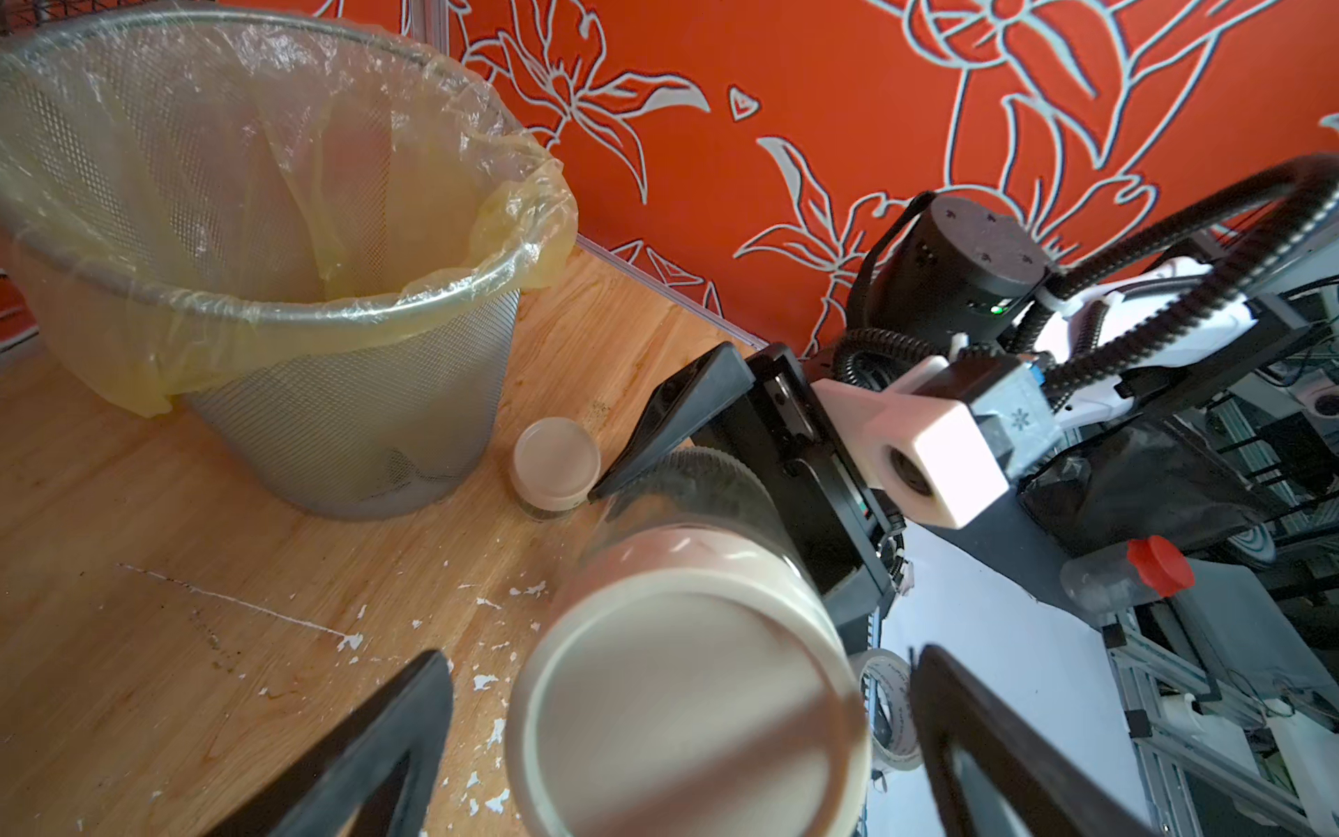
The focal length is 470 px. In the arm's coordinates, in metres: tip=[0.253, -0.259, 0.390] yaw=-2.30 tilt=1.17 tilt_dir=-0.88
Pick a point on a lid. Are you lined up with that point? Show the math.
Lid: at (555, 455)
Spot straight below the gripper: (522, 771)
Offset right in the picture ≈ -0.020 m, ignoring height (the point only appears right of the landing spot because of the viewpoint)
Offset up in the picture ≈ 0.219 m
Picture right, in the arm's axes = (cos(yaw), sin(yaw)) = (cos(-2.30), sin(-2.30)) = (-0.666, -0.746)
Picture up, in the arm's axes = (-sin(yaw), cos(yaw)) = (0.746, -0.666)
Move = offset right · picture right + offset up · picture up = -0.020 · (-0.666, -0.746) + 0.219 · (0.746, -0.666) = (0.177, -0.131) m
Target = tip + move = (0.253, -0.259) + (0.177, -0.131) = (0.430, -0.390) m
Length of the move = √(0.177² + (-0.131)²) = 0.220 m
Lined up (within 0.02 m)? 0.220 ≥ 0.02, so no
